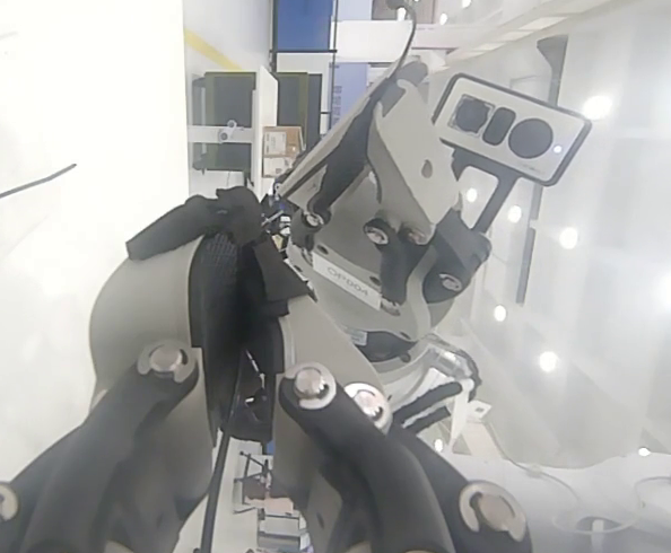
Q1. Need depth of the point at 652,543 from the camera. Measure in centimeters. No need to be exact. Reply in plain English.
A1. The point at 652,543 is at a depth of 47 centimeters.

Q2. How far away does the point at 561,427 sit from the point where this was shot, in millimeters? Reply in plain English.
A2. From the lens, the point at 561,427 is about 5874 millimeters away.

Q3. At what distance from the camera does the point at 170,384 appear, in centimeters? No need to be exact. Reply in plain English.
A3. The distance between the lens and the point at 170,384 is 9 centimeters.

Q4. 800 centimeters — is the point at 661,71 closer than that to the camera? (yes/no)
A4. yes

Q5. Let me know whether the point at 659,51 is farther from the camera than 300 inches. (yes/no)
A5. no

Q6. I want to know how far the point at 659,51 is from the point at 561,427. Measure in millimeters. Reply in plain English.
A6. The point at 659,51 and the point at 561,427 sit about 3806 millimeters from each other.

